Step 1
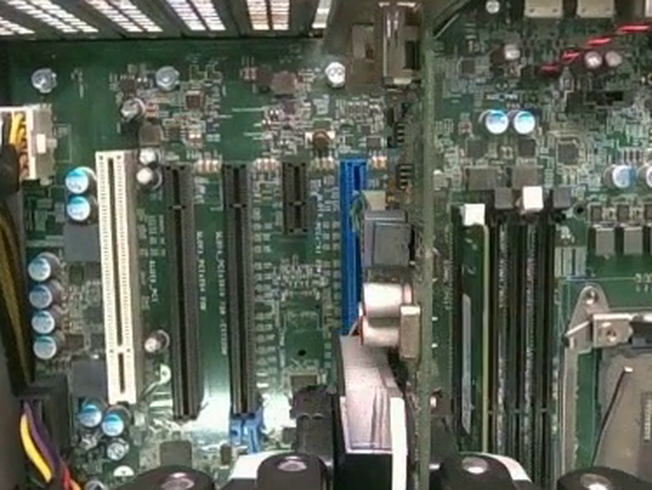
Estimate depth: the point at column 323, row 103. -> 23.9 centimeters.
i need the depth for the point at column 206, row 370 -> 24.8 centimeters.
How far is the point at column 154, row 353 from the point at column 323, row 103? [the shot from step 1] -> 10.5 centimeters.
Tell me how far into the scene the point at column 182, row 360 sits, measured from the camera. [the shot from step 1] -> 24.4 centimeters.
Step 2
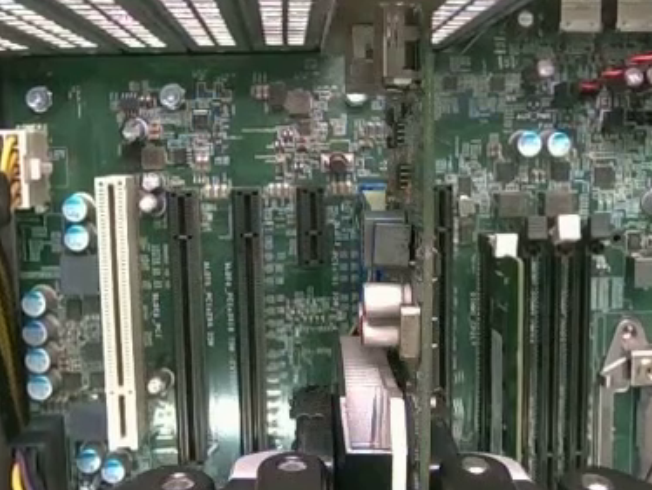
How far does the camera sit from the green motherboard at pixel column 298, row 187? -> 21.5 centimeters.
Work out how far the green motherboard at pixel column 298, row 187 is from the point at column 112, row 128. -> 6.3 centimeters.
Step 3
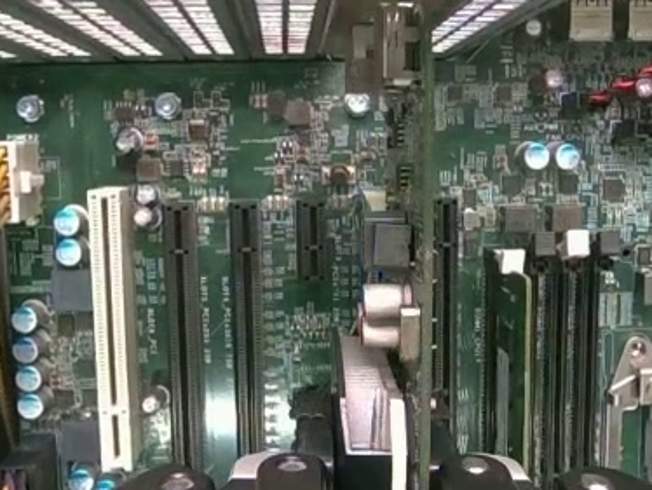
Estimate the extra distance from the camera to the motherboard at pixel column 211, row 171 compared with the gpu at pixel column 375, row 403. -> 8.6 centimeters.
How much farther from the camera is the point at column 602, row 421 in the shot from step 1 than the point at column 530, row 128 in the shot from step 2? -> 3.5 centimeters.
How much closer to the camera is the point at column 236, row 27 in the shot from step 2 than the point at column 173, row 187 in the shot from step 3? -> 3.8 centimeters.
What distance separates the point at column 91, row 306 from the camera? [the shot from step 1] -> 24.2 centimeters.
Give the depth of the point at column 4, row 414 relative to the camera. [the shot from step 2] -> 22.2 centimeters.
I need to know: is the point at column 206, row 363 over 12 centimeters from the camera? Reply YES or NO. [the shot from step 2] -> YES.
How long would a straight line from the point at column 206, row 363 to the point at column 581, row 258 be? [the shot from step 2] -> 12.8 centimeters.
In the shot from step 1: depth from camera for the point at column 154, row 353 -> 24.0 centimeters.
